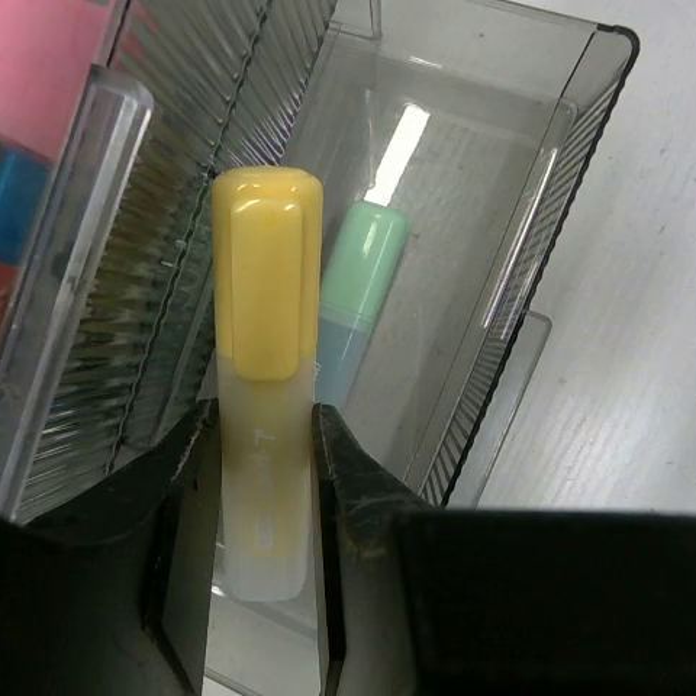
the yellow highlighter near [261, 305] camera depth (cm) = 12
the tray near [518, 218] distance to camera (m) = 0.22
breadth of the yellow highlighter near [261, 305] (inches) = 1
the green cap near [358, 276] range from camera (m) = 0.23
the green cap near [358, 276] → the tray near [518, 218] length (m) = 0.07
